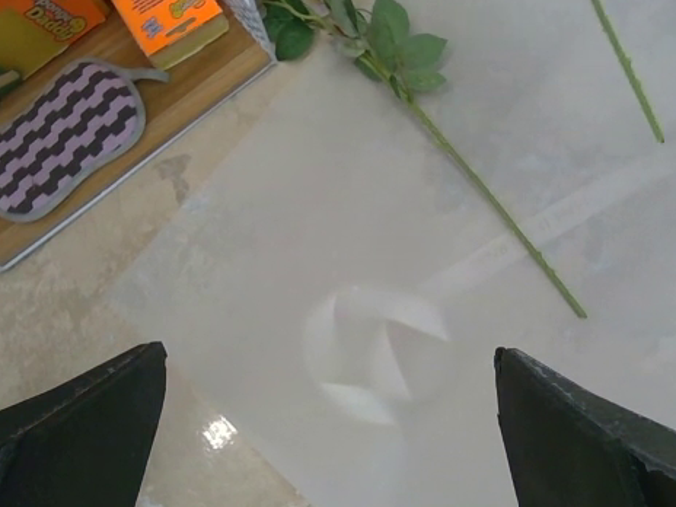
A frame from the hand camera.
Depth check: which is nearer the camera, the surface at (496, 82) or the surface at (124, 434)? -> The surface at (124, 434).
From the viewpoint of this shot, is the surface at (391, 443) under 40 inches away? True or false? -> True.
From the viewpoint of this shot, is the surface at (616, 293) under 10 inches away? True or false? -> False.
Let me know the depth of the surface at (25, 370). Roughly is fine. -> Approx. 19 inches.
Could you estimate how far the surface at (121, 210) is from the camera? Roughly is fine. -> Approx. 19 inches.
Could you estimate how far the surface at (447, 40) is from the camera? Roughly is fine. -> Approx. 19 inches.
